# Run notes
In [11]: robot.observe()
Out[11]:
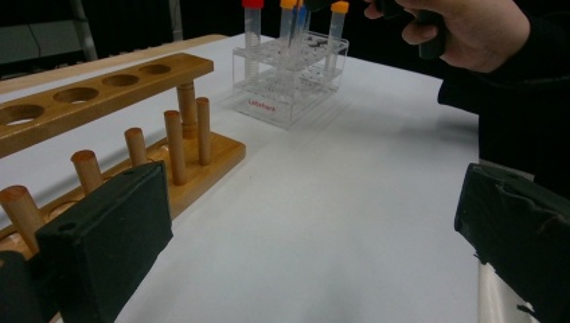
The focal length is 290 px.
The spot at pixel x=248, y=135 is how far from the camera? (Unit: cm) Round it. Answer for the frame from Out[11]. 32
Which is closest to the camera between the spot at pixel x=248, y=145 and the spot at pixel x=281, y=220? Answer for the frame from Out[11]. spot at pixel x=281, y=220
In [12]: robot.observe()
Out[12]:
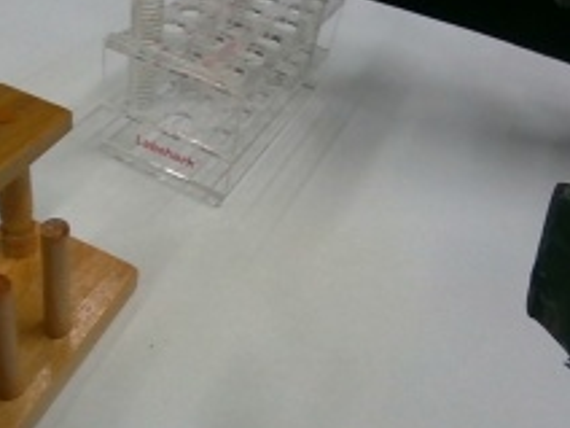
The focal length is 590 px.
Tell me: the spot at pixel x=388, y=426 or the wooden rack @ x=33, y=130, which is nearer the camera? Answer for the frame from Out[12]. wooden rack @ x=33, y=130
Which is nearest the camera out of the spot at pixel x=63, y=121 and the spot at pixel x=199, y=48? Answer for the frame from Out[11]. spot at pixel x=63, y=121
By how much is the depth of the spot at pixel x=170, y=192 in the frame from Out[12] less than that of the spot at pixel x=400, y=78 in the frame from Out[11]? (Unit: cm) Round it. 20
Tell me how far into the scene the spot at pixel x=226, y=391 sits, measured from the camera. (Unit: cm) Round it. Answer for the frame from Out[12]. 24
